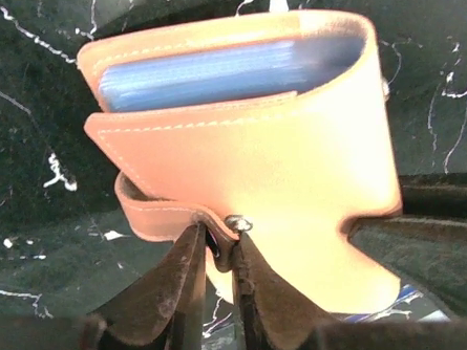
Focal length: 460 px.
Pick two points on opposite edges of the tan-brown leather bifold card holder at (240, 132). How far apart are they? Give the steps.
Physical size ≈ 8.0 cm
Edges: (115, 188), (392, 153)
Size in the image = √((392 − 115)² + (188 − 153)²) = 279 px
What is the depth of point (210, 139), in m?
0.110
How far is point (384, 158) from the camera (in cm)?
11.6
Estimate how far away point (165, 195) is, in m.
0.136
